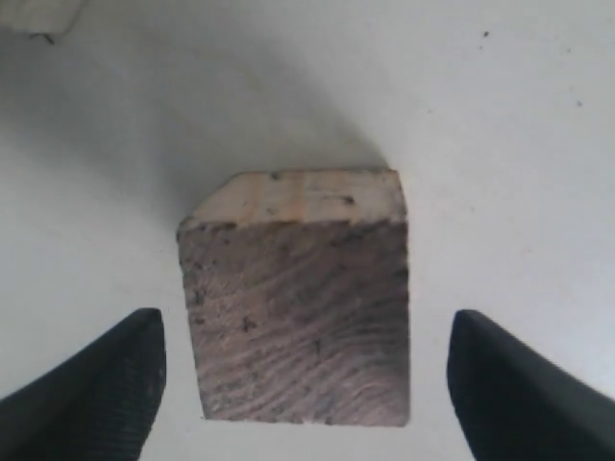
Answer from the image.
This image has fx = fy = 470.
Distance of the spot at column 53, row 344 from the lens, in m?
0.179 m from the camera.
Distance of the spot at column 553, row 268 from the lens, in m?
0.147 m from the camera.
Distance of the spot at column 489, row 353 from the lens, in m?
0.097 m from the camera.
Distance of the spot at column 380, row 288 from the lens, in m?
0.099 m from the camera.
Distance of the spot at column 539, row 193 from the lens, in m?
0.140 m from the camera.
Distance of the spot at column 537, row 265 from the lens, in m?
0.147 m from the camera.
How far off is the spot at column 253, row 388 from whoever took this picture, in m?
It's roughly 0.110 m from the lens.
